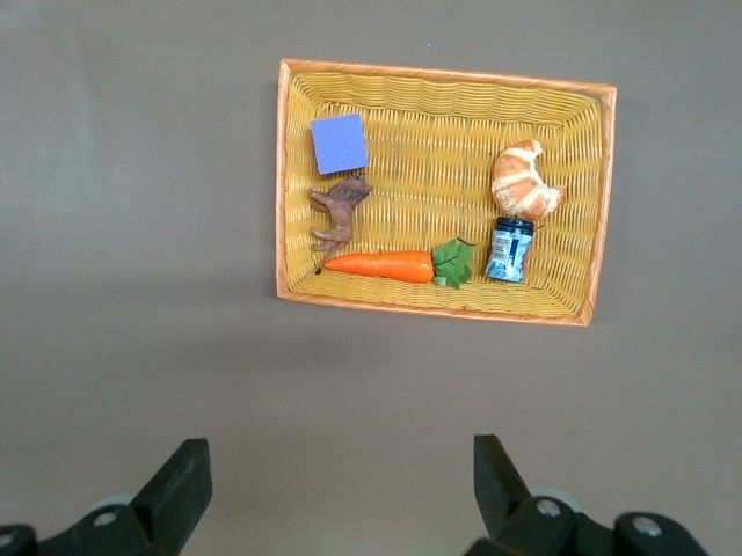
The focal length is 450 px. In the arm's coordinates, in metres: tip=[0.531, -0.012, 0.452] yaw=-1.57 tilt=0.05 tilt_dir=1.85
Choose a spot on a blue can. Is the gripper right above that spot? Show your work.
Blue can: pixel (514, 232)
Where the gripper would land: (378, 283)
Gap right in the picture ≈ 0.170 m
Gap up in the picture ≈ 0.064 m
Picture right, in the arm's axes = (cos(yaw), sin(yaw)) = (cos(-1.57), sin(-1.57)) = (0.001, -1.000)
Picture up, in the arm's axes = (-sin(yaw), cos(yaw)) = (1.000, 0.001)
Move = gap right * picture right + gap up * picture up = 0.170 * (0.001, -1.000) + 0.064 * (1.000, 0.001) = (0.064, -0.170) m
Goal = tip + move = (0.531, -0.012) + (0.064, -0.170) = (0.595, -0.182) m
Distance to move = sqrt(0.064^2 + (-0.170)^2) = 0.182 m
Lined up (within 0.02 m)? 0.182 >= 0.02, so no
